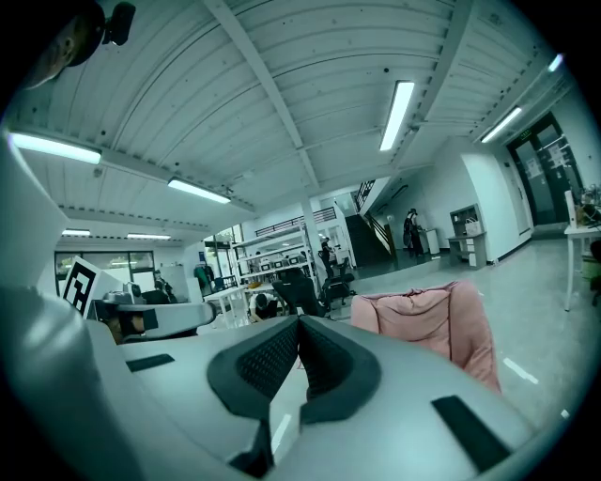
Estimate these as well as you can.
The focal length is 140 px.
Looking at pixel (201, 184) and pixel (410, 331), the camera sits closer to pixel (410, 331).
Of the two, pixel (256, 344) and pixel (236, 175), the farther is pixel (236, 175).
Going straight from pixel (401, 289) to pixel (201, 184) covers 4.42 m.
Pixel (375, 251) has a depth from the camera of 4.99 m.
